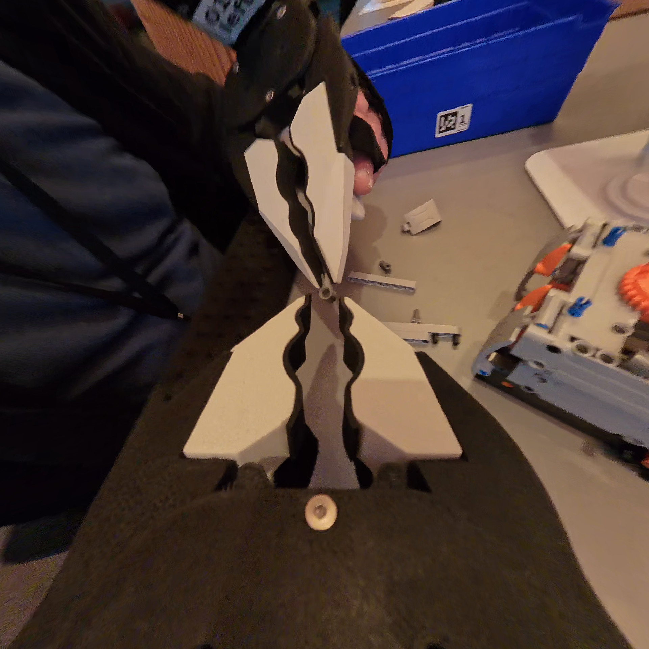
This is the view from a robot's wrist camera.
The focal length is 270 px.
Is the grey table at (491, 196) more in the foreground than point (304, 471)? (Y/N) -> N
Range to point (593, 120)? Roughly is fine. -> 34 centimeters
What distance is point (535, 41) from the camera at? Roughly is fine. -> 28 centimeters
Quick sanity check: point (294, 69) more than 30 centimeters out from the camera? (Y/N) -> N
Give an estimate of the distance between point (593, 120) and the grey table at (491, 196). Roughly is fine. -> 19 centimeters
